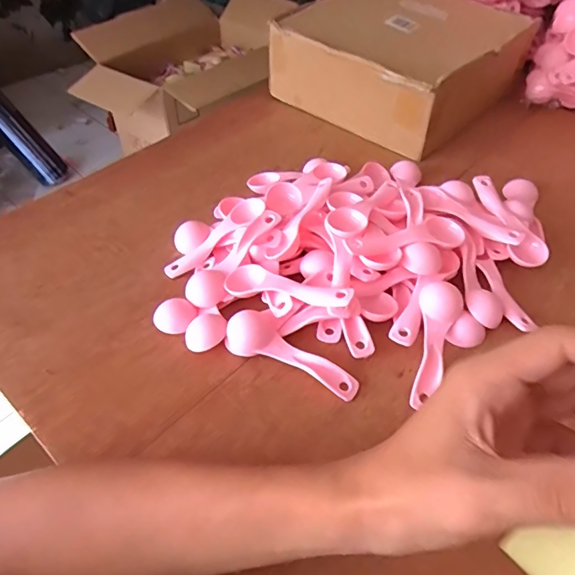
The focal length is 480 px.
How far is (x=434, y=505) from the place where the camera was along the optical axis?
7.02 inches

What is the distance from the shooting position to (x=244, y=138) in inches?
25.53

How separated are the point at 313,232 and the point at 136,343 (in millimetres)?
187

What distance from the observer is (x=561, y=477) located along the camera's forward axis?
0.154 m

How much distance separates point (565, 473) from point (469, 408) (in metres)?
0.046

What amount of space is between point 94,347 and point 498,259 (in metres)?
0.363

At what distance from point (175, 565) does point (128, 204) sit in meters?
0.397

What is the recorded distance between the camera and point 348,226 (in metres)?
0.421

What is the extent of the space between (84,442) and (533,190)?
0.508 m

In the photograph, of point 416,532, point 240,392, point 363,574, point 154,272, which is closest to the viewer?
point 416,532

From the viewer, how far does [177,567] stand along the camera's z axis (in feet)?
0.779

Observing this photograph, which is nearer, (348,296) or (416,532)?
(416,532)

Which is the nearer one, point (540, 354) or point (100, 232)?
point (540, 354)

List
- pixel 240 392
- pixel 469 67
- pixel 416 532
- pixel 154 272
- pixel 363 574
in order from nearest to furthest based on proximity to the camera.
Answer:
pixel 416 532, pixel 363 574, pixel 240 392, pixel 154 272, pixel 469 67

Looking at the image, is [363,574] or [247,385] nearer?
[363,574]

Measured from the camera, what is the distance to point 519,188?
21.05 inches

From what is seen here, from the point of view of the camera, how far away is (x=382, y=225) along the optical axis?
440 millimetres

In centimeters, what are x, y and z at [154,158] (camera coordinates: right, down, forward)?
(-16.6, -16.1, 60.4)

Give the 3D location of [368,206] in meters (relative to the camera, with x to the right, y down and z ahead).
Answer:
(0.075, -0.074, 0.445)

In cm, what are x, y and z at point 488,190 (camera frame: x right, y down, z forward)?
(20.1, -9.7, 48.5)

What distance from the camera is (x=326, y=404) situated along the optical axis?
35.6 centimetres

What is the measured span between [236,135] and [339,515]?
1.808 ft

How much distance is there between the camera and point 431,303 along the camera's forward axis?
0.394m
